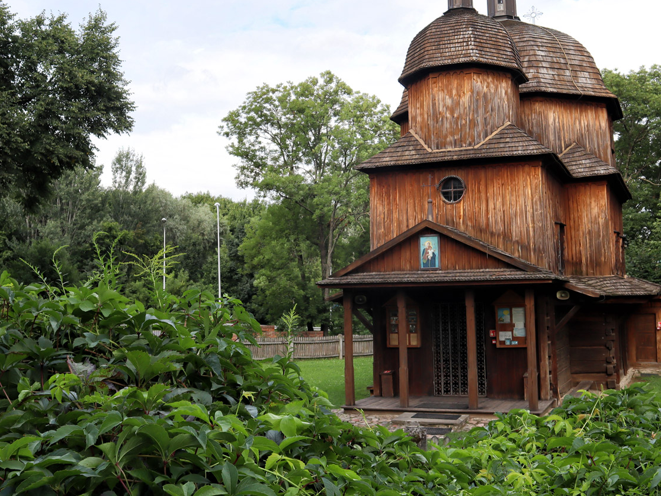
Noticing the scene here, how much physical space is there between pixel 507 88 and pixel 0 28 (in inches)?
784

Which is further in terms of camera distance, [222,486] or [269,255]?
[269,255]

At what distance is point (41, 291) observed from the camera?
9.43 ft

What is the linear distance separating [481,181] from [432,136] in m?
2.03

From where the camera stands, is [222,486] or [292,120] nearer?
[222,486]

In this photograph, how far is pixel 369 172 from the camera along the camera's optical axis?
2050 cm

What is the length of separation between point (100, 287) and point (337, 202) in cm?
3909

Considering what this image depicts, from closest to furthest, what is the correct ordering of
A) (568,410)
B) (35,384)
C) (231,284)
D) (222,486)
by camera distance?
1. (222,486)
2. (35,384)
3. (568,410)
4. (231,284)

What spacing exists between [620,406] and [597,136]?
2324 cm

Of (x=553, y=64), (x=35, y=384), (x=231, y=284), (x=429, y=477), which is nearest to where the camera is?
(x=35, y=384)

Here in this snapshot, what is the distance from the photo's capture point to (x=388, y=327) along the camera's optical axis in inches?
775

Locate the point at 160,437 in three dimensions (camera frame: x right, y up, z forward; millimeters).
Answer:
(-412, -455, 1756)

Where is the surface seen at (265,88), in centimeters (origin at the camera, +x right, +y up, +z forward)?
(-403, 991, 4356)

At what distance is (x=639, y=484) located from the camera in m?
2.66

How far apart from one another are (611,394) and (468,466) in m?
1.44

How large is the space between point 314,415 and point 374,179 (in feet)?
59.9

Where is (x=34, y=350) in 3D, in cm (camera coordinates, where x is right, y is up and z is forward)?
(-95, -33, 230)

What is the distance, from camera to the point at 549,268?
62.8 ft

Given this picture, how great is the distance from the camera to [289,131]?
43634mm

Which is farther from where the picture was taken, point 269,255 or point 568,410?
point 269,255

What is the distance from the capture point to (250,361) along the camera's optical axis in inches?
106

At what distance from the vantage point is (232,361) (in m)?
2.64

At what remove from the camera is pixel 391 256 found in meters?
18.5
